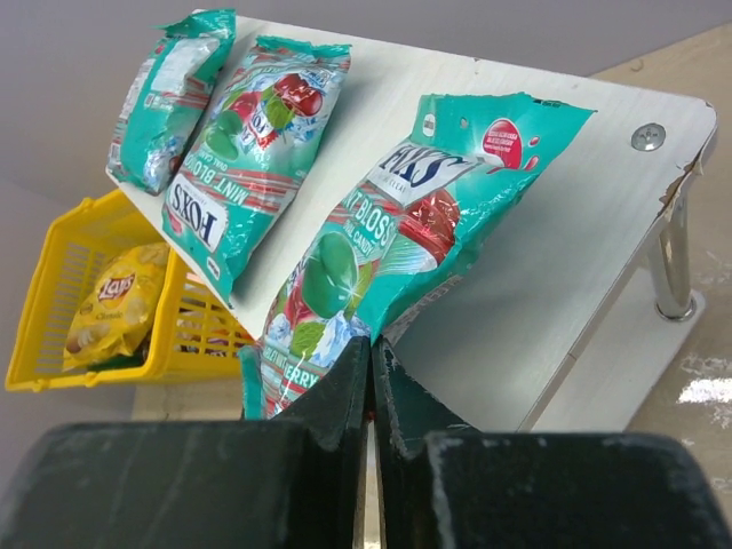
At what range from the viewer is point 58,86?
0.62m

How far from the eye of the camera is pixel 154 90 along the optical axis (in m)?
0.38

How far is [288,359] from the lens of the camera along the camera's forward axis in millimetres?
174

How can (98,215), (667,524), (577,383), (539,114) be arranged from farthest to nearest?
(98,215)
(577,383)
(539,114)
(667,524)

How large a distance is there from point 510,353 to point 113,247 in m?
0.93

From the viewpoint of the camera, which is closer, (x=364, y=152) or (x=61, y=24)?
(x=364, y=152)

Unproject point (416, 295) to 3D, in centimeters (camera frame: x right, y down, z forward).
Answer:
(1.2, 0.4, 13.2)

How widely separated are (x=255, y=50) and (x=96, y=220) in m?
0.65

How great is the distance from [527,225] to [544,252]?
0.049 ft

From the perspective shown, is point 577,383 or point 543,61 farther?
point 543,61

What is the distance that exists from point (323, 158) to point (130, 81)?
1.588 feet

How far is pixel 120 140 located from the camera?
40.1 centimetres

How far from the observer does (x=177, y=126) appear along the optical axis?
14.21 inches

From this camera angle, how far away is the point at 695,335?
0.43 metres

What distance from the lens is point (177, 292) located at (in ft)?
1.81

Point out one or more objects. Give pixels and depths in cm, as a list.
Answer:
- shelf (572, 217): 18.3 cm
- teal bag (389, 263): 14.2 cm

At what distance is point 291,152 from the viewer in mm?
270

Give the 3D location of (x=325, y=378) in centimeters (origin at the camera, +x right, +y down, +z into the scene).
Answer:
(-1.1, 2.1, 9.8)
